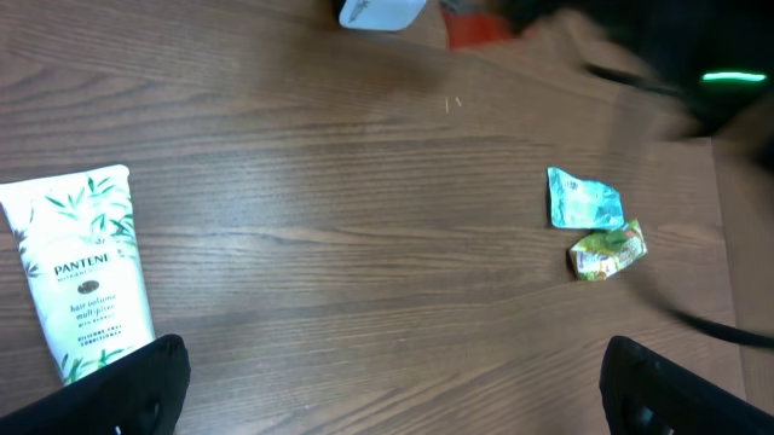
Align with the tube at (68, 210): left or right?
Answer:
Left
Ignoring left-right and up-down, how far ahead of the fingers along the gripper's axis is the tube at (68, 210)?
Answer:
~0.171 m
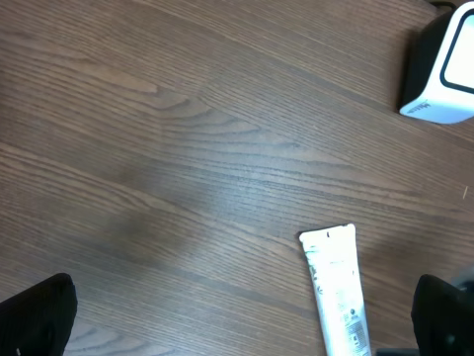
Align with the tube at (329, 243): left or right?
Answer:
Right
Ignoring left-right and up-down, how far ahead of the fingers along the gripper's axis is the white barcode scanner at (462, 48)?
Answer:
~0.318 m
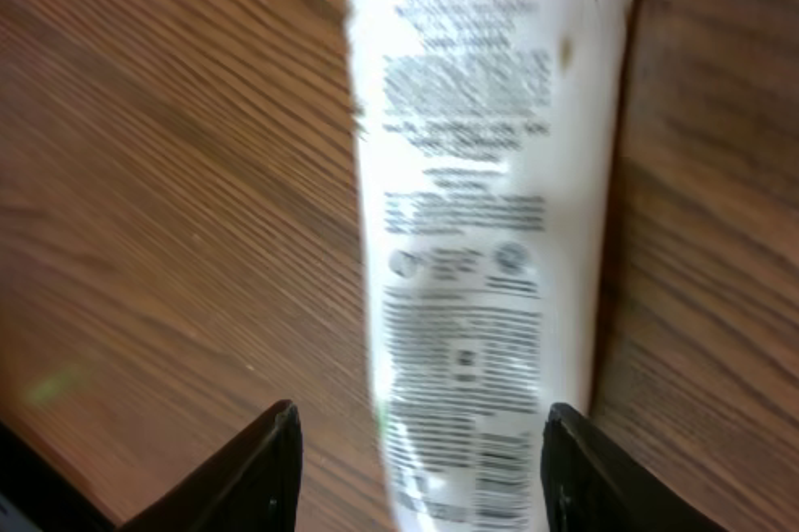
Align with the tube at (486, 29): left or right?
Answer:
Right
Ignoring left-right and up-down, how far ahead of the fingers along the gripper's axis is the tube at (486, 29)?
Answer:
~0.050 m
